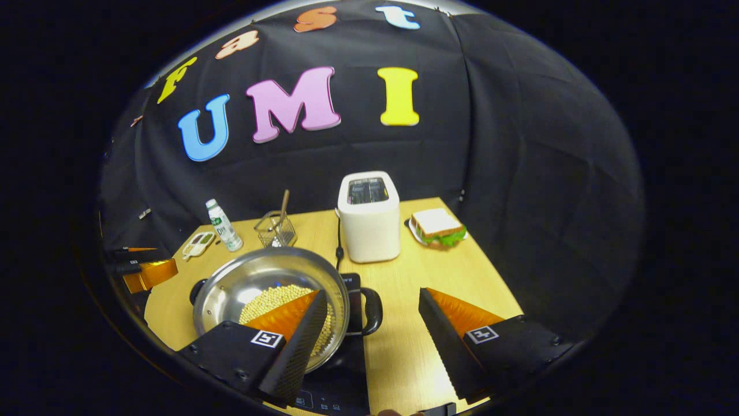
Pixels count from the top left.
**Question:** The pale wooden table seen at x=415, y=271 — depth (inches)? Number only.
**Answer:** 14.6

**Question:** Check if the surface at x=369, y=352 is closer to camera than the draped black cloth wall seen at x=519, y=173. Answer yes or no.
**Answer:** yes

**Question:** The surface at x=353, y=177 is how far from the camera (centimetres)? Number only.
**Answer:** 50.5

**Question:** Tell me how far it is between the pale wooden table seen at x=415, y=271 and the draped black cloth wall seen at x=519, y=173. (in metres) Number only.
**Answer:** 0.610

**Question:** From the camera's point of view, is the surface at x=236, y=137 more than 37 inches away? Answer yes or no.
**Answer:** no

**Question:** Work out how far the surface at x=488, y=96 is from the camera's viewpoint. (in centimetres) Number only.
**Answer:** 52.0

